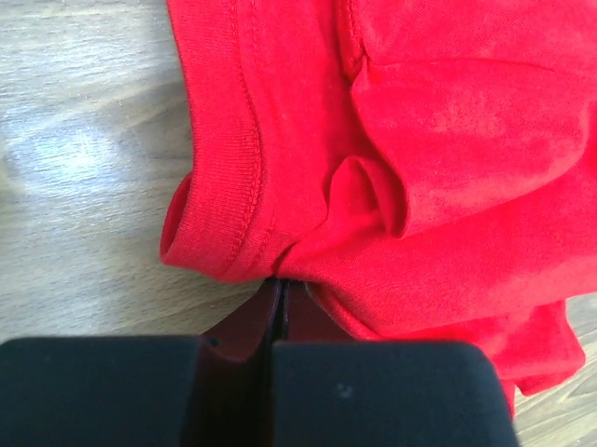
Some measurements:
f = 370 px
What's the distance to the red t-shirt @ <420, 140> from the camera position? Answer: Roughly 123 millimetres
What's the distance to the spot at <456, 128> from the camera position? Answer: Roughly 126 millimetres
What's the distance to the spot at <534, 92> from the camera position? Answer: Roughly 135 millimetres
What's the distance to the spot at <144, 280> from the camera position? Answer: Roughly 135 millimetres
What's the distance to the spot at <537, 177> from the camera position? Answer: Roughly 132 millimetres
